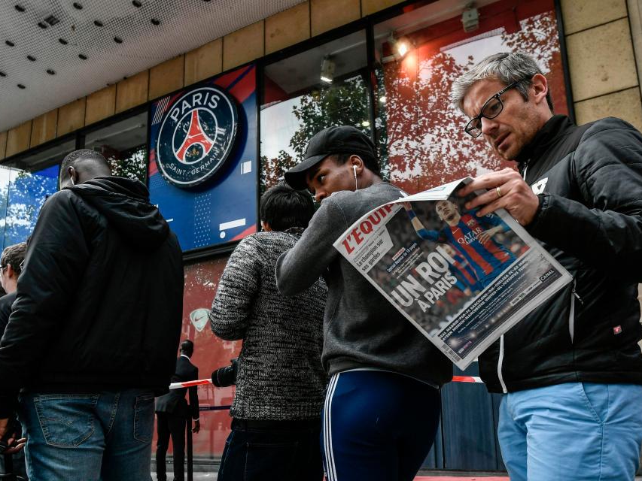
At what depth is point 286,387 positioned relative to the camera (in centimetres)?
243

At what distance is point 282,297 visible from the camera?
255cm

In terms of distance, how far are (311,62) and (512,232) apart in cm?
716

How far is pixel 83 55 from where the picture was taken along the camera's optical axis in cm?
925

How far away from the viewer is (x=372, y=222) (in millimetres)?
1436

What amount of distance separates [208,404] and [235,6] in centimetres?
555

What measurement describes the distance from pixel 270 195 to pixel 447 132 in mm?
4417

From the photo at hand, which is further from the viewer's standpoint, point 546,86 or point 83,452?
point 83,452

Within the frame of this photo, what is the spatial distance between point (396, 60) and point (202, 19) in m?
3.11

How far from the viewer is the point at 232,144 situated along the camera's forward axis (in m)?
8.19

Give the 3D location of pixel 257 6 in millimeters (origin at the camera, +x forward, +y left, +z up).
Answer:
(8202, 903, 3352)

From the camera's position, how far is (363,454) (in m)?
1.63

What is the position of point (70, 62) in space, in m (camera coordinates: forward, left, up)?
(9.45, 4.13, 2.93)

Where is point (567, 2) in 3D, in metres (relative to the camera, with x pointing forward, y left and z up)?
(6.23, -2.68, 2.58)

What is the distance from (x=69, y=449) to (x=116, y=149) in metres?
8.43

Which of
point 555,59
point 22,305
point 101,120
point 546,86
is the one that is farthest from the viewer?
point 101,120

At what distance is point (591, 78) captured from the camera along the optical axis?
5939 millimetres

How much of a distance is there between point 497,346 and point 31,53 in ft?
32.1

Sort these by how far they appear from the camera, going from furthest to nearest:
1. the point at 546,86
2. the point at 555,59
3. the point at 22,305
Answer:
1. the point at 555,59
2. the point at 22,305
3. the point at 546,86

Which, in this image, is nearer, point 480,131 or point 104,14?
point 480,131

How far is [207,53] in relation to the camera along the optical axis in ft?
29.4

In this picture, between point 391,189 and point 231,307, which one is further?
point 231,307

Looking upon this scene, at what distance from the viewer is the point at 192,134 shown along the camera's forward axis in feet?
28.5
